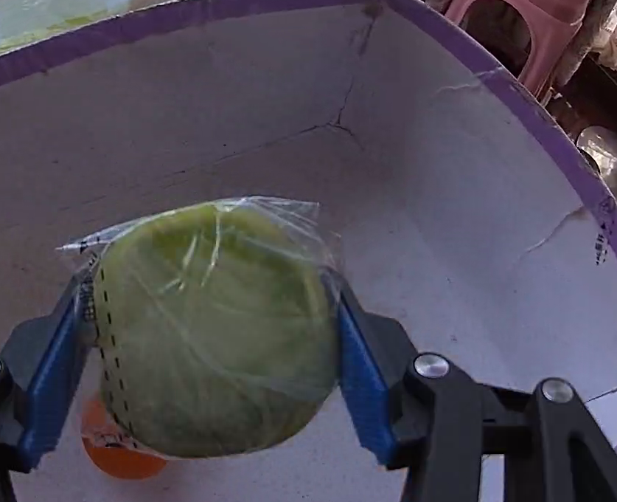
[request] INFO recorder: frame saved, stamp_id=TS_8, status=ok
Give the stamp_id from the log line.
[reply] TS_8
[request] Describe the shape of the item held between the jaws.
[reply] It is roundish, with slightly flattened sides.
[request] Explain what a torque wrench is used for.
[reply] It tightens a bolt or nut to a chosen amount of turning force.
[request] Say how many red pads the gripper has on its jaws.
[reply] The two pads are blue, not red.
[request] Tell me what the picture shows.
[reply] A gripper with blue pads holds a round green item in clear plastic over a pale box with a purple rim, with an orange round thing partly hidden below.
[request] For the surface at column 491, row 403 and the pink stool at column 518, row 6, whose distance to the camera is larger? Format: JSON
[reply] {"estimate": "pink stool at column 518, row 6"}
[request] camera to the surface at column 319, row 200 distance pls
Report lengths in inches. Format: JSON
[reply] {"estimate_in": 10.9}
